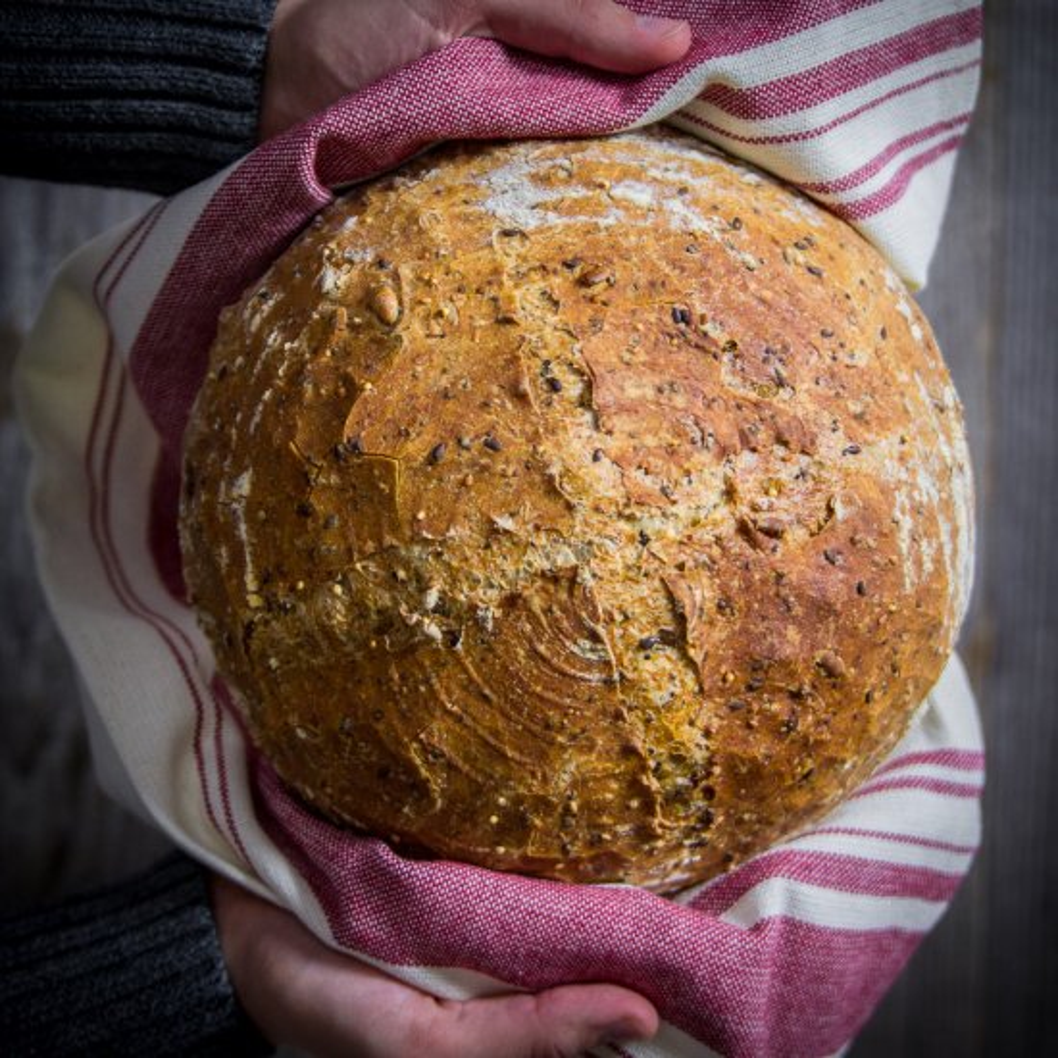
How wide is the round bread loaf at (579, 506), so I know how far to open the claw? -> The width of the round bread loaf at (579, 506) is 24.5 cm.
